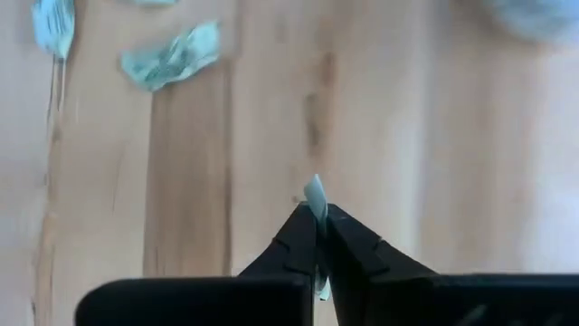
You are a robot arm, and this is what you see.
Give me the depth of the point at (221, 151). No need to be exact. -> about 0.14m
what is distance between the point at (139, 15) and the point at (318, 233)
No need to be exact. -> about 0.14m
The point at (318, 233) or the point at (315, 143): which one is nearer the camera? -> the point at (318, 233)
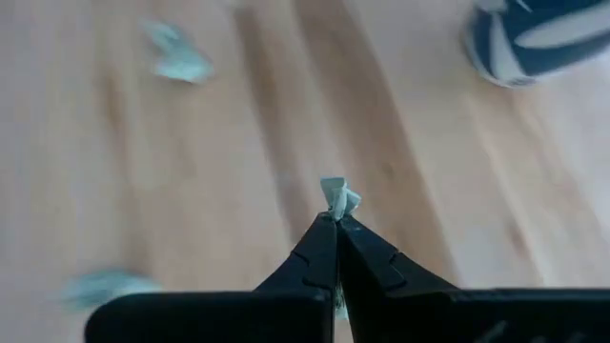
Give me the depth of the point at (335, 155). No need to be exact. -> about 0.20m
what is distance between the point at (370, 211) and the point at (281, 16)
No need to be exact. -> about 0.15m
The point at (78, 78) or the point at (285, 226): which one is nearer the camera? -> the point at (285, 226)
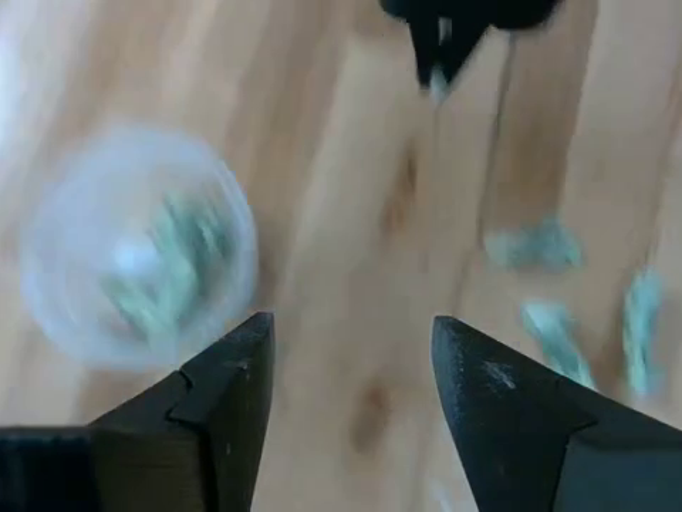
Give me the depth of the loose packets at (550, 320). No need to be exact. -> about 0.24m
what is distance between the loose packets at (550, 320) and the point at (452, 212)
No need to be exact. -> about 0.07m
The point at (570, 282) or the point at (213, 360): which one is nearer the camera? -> the point at (213, 360)
